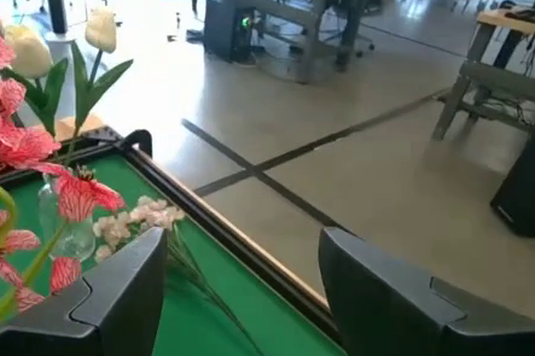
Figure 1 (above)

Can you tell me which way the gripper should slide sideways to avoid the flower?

right

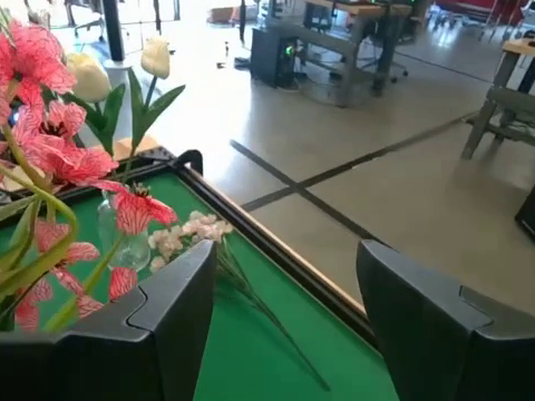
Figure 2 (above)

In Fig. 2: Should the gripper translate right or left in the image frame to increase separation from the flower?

right

